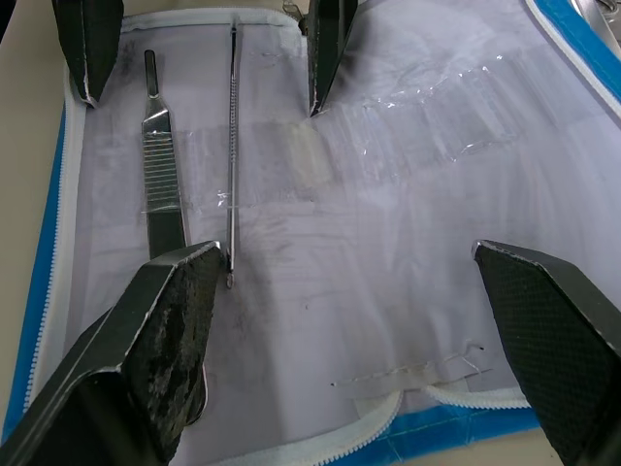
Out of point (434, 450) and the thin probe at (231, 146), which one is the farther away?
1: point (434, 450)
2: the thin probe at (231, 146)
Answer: 2: the thin probe at (231, 146)
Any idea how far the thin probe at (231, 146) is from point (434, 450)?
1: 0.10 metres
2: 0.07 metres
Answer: 1: 0.10 metres
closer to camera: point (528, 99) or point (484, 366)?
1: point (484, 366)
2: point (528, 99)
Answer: 1: point (484, 366)
